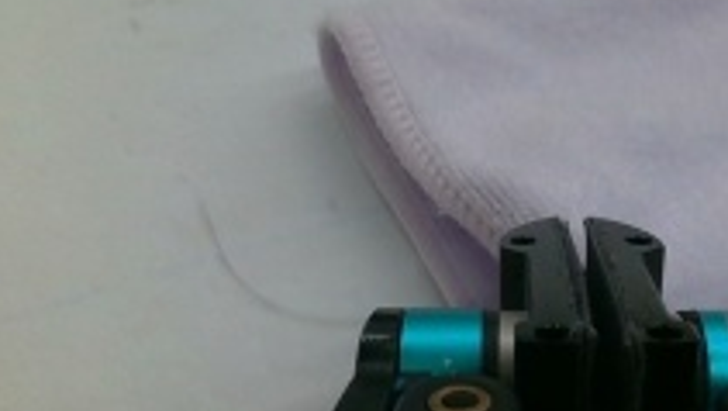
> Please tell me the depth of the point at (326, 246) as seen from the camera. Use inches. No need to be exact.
6 inches
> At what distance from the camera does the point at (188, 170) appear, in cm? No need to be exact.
16 centimeters
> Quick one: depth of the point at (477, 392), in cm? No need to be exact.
7 centimeters
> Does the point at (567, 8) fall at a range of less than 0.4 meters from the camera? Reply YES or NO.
YES
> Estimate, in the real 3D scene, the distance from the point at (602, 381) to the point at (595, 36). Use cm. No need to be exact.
11 centimeters
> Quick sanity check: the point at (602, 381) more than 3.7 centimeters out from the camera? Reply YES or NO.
YES
